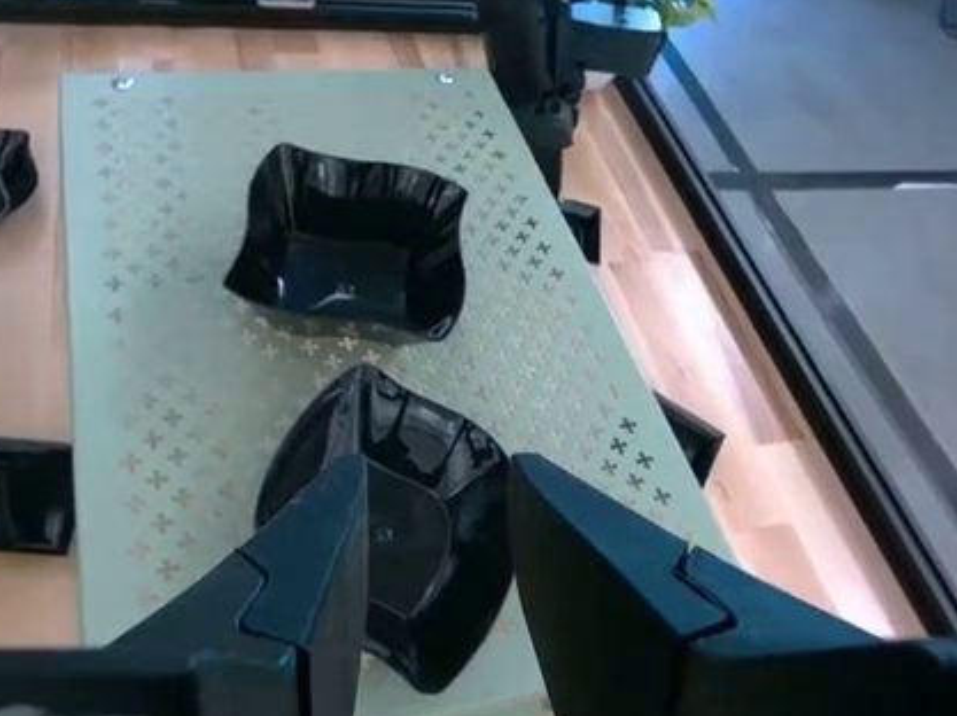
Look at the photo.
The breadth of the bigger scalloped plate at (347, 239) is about 9cm.
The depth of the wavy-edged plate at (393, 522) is 24cm.
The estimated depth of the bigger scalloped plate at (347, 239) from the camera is 33cm.
